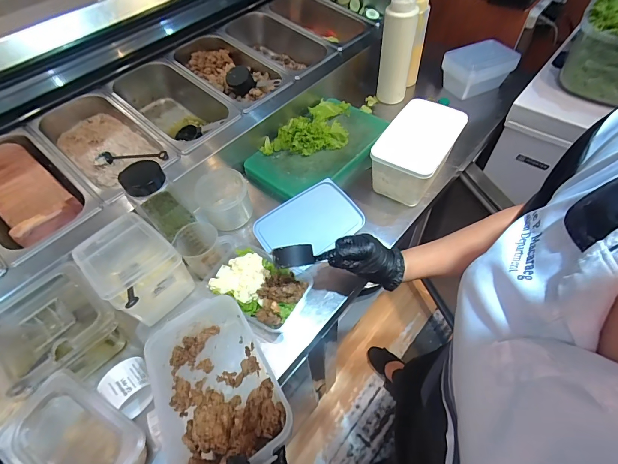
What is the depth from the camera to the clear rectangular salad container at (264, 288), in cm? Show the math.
Edges: (222, 264), (292, 311)
Physical size parallel to the image plane: about 15.1 cm
Size in pixels = sqrt((292 - 222)^2 + (311 - 264)^2) = 84 px
Focal length: about 330 px
Distance from the camera = focal length * physical size / size in pixels = 330 * 15.1 / 84 = 59.3 cm
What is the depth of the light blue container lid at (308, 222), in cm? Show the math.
Edges: (266, 251), (352, 200)
Physical size parallel to the image plane: about 20.4 cm
Size in pixels = sqrt((352 - 266)^2 + (251 - 200)^2) = 100 px
Distance from the camera = focal length * physical size / size in pixels = 330 * 20.4 / 100 = 67.3 cm
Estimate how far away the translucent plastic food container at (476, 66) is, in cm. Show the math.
Edges: (442, 82), (520, 55)
Physical size parallel to the image plane: about 23.2 cm
Size in pixels = sqrt((520 - 442)^2 + (82 - 55)^2) = 83 px
Distance from the camera = focal length * physical size / size in pixels = 330 * 23.2 / 83 = 92.2 cm
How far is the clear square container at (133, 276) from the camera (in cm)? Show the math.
Edges: (100, 229), (170, 311)
Physical size parallel to the image plane: about 18.9 cm
Size in pixels = sqrt((170 - 100)^2 + (311 - 229)^2) = 108 px
Distance from the camera = focal length * physical size / size in pixels = 330 * 18.9 / 108 = 57.7 cm
